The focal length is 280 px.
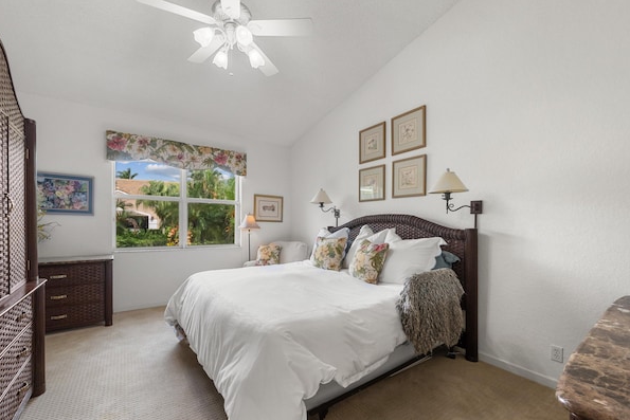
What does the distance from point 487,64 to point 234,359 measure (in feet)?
9.38

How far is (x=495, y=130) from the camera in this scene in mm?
2310

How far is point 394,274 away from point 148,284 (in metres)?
3.10

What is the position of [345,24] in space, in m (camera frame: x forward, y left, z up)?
(2.61, -0.28, 1.70)

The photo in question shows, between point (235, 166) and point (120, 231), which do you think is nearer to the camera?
point (120, 231)

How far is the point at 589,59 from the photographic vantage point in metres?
1.86

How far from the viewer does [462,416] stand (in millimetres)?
1647

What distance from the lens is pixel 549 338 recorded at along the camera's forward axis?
1987 millimetres

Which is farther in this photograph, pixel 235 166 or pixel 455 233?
pixel 235 166

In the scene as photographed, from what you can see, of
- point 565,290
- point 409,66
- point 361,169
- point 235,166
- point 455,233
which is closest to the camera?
point 565,290

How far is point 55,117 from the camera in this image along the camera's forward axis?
9.98 ft

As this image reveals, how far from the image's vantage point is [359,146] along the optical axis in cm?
353

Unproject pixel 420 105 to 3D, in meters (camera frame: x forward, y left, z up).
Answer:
(2.86, -1.06, 1.05)

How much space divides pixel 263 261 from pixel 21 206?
264 centimetres

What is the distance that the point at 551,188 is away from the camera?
2007 millimetres

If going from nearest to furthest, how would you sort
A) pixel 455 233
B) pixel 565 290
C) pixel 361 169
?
1. pixel 565 290
2. pixel 455 233
3. pixel 361 169

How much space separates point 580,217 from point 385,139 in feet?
6.02

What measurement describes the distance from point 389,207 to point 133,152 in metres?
3.17

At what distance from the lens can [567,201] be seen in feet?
6.34

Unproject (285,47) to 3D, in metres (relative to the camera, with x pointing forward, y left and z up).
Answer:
(2.83, 0.30, 1.63)

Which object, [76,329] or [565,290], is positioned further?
[76,329]

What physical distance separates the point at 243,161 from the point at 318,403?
11.4 ft

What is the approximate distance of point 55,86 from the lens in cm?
287
